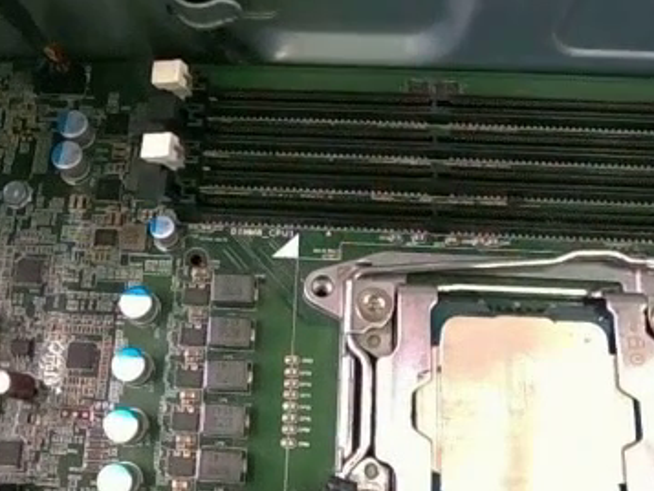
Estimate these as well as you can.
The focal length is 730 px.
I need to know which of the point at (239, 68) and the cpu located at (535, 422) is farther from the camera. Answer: The point at (239, 68) lies farther out.
